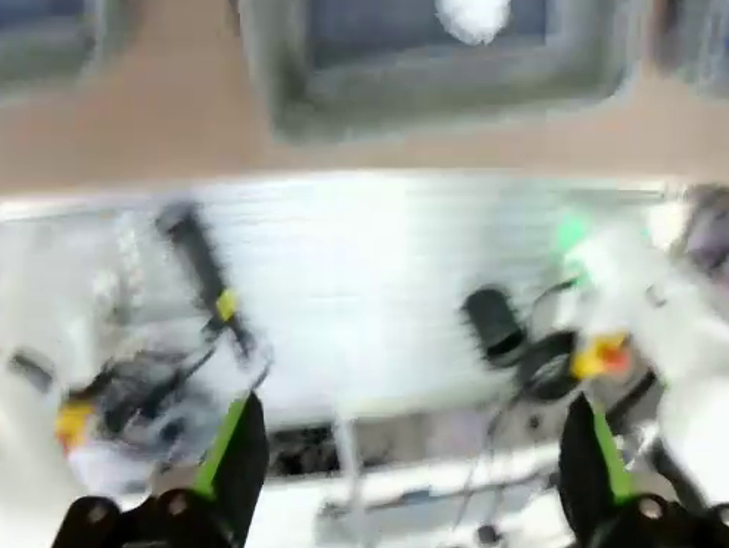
Operator: Distance from the spot at pixel <209, 262> to the grey woven fabric bin at <411, 87>, in mm?
Robot: 317 millimeters.
Operator: Can you measure the spot at pixel <77, 128> to the spot at pixel <86, 177>, in mm?
Robot: 42 millimeters.
Operator: I need the actual distance from the spot at pixel <58, 43> to the spot at pixel <610, 221>, not the on-screen one. I need it in mm.
Robot: 672 millimeters.
